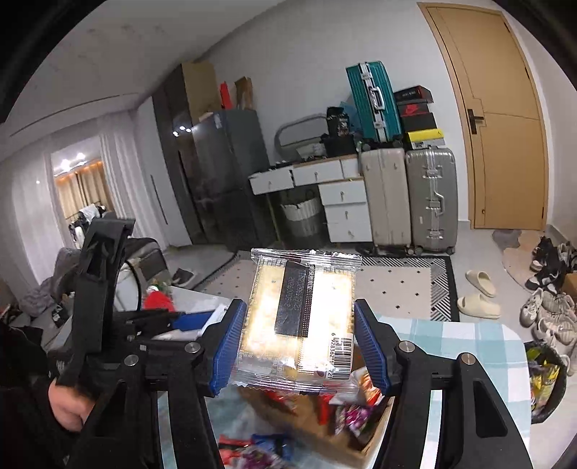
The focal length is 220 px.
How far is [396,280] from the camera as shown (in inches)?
50.78

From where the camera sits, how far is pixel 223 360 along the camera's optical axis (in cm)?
7.2

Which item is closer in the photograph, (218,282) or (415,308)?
(415,308)

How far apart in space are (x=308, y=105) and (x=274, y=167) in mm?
678

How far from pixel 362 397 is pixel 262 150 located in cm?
217.7

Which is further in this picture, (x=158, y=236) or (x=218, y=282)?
(x=158, y=236)

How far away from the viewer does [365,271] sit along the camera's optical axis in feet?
4.817

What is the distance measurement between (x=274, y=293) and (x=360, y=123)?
1581mm

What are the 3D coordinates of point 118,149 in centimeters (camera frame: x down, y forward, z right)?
(-145.9, 218.5, -259.0)

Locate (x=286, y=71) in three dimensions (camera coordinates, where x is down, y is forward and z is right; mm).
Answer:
(-1694, 1602, -98)

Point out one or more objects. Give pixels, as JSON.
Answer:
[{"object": "clear cracker packet", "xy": [299, 314]}]

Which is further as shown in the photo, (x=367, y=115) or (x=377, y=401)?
(x=367, y=115)

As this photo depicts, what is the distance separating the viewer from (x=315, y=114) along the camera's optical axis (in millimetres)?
1704

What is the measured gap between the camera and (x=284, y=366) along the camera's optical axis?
9.7 cm

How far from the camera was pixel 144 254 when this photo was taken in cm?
145.4

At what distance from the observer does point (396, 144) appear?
129.7 cm

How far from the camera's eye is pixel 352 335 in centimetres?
10.4

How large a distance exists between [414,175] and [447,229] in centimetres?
44.4
